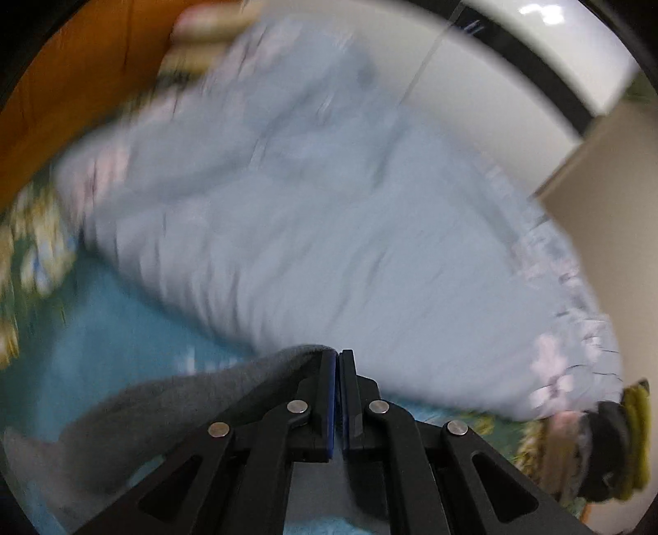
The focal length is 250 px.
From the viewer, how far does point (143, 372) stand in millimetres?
202

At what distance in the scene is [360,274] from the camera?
0.291m

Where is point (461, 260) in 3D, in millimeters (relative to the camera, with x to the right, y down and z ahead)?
(209, -40, 371)

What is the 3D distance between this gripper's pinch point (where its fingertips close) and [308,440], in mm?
66

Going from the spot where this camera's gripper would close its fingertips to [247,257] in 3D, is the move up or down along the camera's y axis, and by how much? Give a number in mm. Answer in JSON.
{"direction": "up", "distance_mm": 63}

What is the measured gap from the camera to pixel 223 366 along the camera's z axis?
0.238m

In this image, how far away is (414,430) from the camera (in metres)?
0.064

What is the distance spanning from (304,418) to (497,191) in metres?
0.821

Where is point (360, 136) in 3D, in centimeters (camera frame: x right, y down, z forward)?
(6.1, -32.3, 47.5)

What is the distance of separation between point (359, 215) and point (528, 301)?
0.386m

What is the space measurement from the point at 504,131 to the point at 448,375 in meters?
1.318

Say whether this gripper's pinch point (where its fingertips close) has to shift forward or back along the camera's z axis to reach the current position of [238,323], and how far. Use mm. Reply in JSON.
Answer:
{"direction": "forward", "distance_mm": 95}

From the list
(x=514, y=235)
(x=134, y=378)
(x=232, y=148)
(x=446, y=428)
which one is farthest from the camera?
(x=514, y=235)

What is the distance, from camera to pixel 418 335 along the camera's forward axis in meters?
0.278

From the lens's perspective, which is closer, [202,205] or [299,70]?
[202,205]

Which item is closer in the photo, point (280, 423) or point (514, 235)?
point (280, 423)

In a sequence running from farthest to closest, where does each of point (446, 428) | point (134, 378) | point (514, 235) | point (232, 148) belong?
1. point (514, 235)
2. point (232, 148)
3. point (134, 378)
4. point (446, 428)

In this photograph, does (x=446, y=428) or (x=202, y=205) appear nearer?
(x=446, y=428)

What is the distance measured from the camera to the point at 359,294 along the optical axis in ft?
0.910

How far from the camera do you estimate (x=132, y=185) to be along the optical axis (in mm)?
212

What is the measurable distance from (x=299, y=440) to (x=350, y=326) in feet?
0.632

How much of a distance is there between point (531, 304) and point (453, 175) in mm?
355

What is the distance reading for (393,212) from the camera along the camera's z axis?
1.206 feet

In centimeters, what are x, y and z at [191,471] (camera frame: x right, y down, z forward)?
(-3.9, 5.1, 4.8)

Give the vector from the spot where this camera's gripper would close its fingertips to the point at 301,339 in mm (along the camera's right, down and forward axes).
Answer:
(-29, 16, 103)

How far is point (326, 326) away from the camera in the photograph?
0.808ft

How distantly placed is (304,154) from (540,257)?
0.663 metres
